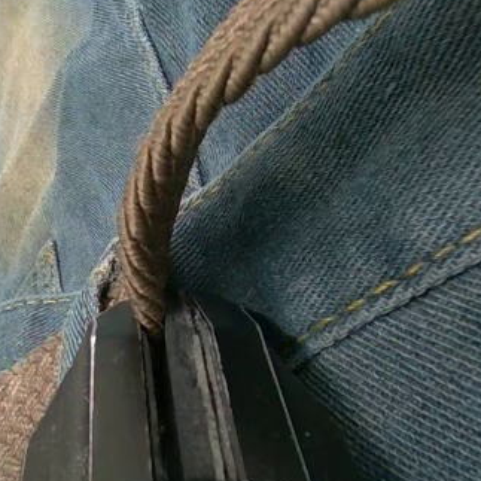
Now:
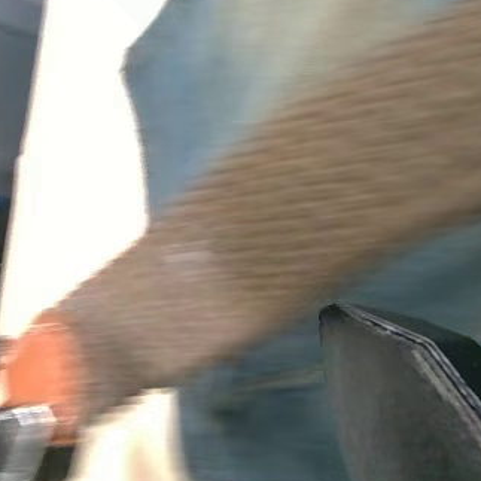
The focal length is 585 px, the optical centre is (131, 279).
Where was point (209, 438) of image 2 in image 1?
out of view
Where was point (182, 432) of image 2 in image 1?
out of view
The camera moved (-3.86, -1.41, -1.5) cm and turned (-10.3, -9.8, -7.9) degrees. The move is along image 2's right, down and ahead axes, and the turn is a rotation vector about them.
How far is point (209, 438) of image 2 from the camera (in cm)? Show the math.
Same point in image 1: out of view, so can't triangulate
Estimated depth ≈ 23.4 cm
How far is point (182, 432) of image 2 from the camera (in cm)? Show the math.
Same point in image 1: out of view, so can't triangulate
Estimated depth ≈ 25.8 cm
